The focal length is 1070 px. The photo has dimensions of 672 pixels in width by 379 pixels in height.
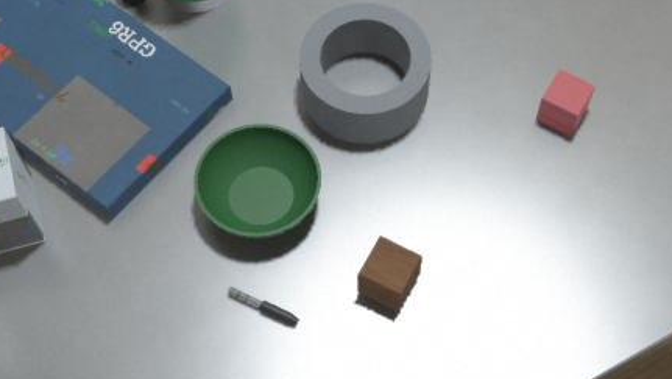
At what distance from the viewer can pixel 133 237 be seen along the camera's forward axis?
881 mm

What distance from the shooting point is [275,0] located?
0.987 meters

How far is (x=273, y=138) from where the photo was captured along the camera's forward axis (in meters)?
0.894

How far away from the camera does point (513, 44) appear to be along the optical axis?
37.81 inches

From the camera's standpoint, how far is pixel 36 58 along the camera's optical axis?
93.7 cm

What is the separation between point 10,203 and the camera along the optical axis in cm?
81.6

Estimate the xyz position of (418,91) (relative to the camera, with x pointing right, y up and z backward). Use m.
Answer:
(0.068, 0.081, -0.883)

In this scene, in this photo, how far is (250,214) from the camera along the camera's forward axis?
2.899 feet

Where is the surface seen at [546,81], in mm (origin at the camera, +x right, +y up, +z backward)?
(186, 95, -941)

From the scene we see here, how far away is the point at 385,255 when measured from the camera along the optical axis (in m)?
0.827

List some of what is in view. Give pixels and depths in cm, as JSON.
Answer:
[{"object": "plug", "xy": [265, 306], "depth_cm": 84.0}, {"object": "box", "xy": [74, 81], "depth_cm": 92.5}, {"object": "cube", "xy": [389, 273], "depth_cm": 82.0}]
